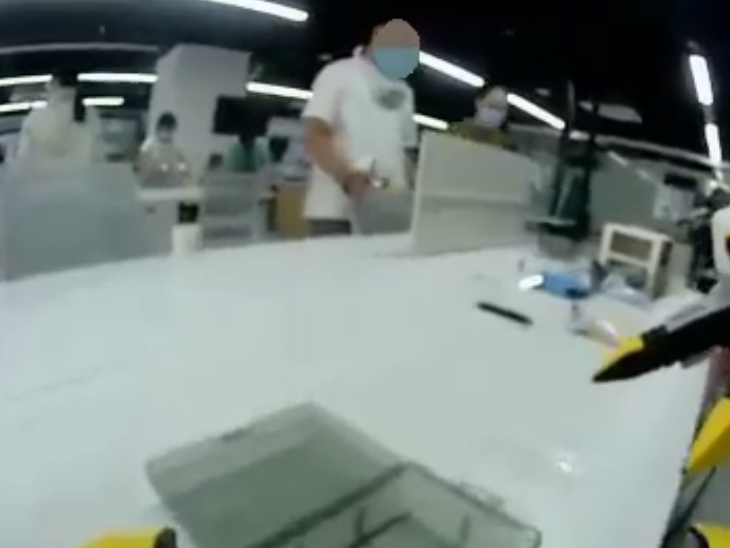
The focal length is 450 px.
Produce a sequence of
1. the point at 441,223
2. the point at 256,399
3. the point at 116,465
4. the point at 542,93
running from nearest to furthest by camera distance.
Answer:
the point at 116,465
the point at 256,399
the point at 441,223
the point at 542,93

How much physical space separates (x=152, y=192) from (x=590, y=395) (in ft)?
9.73

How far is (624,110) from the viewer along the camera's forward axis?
14.982 ft

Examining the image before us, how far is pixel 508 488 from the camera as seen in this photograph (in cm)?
33.7

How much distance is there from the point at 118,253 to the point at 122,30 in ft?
14.96

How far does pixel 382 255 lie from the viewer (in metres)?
1.27

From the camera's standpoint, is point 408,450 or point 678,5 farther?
point 678,5

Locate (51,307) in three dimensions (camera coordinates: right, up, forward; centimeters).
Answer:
(-58.6, -3.5, 67.9)

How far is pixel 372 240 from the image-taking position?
151.2 centimetres

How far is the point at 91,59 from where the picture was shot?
171.65 inches

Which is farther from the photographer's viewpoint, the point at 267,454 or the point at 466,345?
the point at 466,345

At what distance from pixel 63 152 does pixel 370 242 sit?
5.742 ft

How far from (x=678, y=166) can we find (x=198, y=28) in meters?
5.96

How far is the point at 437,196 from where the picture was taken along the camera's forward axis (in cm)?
127.5

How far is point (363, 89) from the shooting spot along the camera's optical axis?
63.28 inches

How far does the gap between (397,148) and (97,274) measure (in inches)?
46.10

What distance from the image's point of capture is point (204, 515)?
0.25 metres

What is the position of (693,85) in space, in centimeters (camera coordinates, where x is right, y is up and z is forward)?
(330.4, 218.1, 347.4)

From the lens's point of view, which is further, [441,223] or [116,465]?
[441,223]

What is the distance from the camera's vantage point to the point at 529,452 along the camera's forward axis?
39.2 centimetres

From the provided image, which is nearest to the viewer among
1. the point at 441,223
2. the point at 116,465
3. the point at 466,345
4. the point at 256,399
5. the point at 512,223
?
the point at 116,465

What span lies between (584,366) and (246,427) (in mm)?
508

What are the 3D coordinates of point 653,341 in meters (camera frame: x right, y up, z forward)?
(0.205, -0.043, 0.270)
